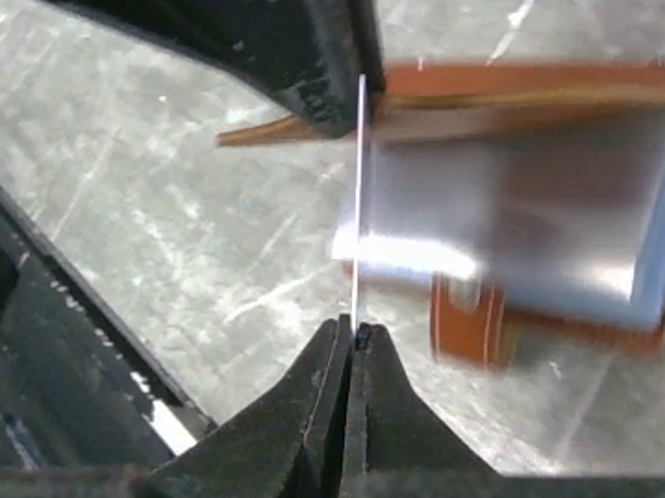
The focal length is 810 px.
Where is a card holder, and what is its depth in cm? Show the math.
Location: (536, 165)
Endpoints: (527, 63), (527, 328)
Apparent span = 328 - 63 = 265 px
Actual span ≈ 7.0 cm
Distance = focal length · actual span / apparent span = 810 · 7.0 / 265 = 21.4 cm
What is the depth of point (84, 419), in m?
0.319
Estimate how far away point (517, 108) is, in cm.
18.7
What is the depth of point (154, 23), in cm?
15.8
